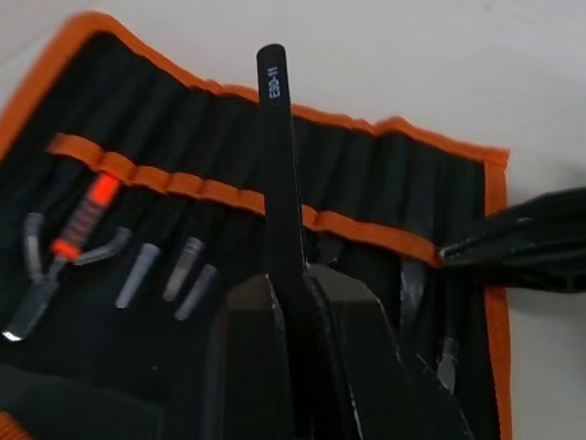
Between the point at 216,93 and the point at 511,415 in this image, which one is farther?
the point at 216,93

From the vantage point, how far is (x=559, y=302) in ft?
0.649

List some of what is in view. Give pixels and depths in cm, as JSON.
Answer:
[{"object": "tweezers", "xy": [279, 168], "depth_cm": 11.0}]

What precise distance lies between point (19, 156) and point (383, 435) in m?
0.194

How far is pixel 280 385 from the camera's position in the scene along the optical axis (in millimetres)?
62

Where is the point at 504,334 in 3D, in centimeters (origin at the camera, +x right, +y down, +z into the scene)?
(7.2, 3.9, 18.8)

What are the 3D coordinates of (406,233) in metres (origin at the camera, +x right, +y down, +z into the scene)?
(0.042, 0.005, 0.205)

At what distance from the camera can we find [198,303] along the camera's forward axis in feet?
0.582

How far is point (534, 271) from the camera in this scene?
7.43 inches

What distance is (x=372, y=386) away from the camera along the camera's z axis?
0.062 m

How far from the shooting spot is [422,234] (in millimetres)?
205

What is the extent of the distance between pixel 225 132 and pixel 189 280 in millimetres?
74

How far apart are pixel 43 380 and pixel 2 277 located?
0.140ft

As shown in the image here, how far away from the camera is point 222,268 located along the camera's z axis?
0.611 feet

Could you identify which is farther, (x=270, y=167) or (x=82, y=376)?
(x=82, y=376)

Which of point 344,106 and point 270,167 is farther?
point 344,106

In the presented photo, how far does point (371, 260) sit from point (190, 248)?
6.6cm

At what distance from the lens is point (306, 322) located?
83mm
